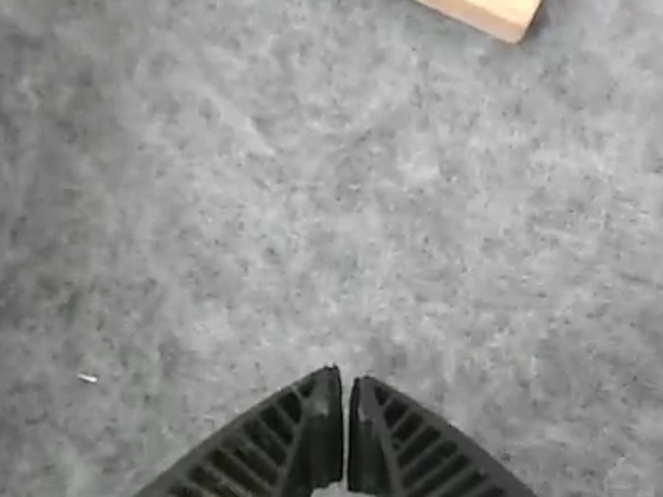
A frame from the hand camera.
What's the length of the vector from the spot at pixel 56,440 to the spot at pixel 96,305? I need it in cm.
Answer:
2.6
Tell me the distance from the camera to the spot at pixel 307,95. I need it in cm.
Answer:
14.6
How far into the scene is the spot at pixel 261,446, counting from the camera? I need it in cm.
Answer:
11.0
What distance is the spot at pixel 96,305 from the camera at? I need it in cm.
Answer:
14.3
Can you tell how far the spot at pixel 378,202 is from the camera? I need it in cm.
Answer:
14.3
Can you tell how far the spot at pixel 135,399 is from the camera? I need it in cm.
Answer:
14.1
